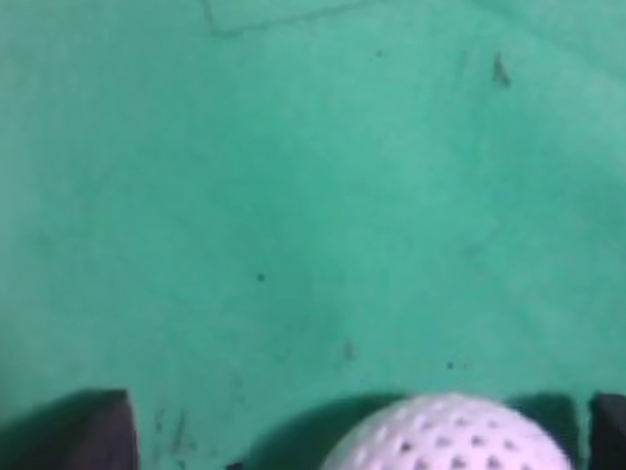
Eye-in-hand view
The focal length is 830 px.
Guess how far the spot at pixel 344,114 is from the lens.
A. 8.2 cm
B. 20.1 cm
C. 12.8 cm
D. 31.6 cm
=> C
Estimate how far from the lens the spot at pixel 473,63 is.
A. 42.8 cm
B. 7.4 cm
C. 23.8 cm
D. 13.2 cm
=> D
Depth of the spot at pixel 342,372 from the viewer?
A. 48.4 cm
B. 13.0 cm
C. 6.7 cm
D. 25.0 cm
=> B
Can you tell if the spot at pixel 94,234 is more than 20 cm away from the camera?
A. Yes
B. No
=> B
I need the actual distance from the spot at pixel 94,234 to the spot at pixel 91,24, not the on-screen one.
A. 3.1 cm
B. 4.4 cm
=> A
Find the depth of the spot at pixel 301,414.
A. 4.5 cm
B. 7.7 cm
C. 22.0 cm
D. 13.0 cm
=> D
